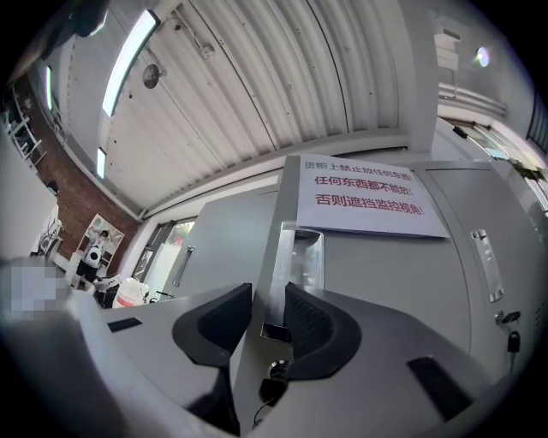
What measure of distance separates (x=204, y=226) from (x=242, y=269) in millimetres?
208

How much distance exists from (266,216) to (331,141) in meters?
1.10

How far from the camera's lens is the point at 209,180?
1.56 m

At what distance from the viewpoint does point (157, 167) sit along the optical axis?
1.60m

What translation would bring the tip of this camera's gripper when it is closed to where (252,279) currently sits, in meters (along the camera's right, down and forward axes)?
(-0.023, 0.039, 0.079)

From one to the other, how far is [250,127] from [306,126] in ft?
1.77

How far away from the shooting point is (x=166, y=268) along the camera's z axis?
5.603 ft

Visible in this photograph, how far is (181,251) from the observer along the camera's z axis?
31.8 centimetres

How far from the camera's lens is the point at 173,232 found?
7.354ft

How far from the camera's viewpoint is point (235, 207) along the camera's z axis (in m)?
0.33

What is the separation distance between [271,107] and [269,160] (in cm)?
48.9

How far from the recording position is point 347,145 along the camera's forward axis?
0.89m

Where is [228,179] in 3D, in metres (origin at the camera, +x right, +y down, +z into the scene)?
(-0.514, -0.469, 1.430)

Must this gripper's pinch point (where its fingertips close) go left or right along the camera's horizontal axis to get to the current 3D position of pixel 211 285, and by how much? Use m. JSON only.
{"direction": "left", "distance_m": 0.104}

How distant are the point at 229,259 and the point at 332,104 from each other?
1324 millimetres

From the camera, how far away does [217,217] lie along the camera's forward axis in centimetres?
33.4

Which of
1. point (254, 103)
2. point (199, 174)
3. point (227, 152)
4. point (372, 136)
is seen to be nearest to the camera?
point (372, 136)

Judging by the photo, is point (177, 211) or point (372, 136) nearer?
point (372, 136)

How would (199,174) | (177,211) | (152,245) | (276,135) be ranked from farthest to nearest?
(152,245), (177,211), (199,174), (276,135)

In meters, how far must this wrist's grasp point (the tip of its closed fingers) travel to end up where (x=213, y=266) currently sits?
0.17

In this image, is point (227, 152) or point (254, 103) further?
point (227, 152)

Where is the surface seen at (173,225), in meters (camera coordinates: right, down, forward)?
(-2.131, 0.133, 2.392)

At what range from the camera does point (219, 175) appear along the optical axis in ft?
4.91

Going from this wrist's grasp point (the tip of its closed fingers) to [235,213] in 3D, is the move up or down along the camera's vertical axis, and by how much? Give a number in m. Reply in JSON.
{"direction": "up", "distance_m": 0.067}

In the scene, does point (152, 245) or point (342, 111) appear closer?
point (342, 111)

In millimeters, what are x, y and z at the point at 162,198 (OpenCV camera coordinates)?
(-2340, -453, 2246)

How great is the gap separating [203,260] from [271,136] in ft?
4.20
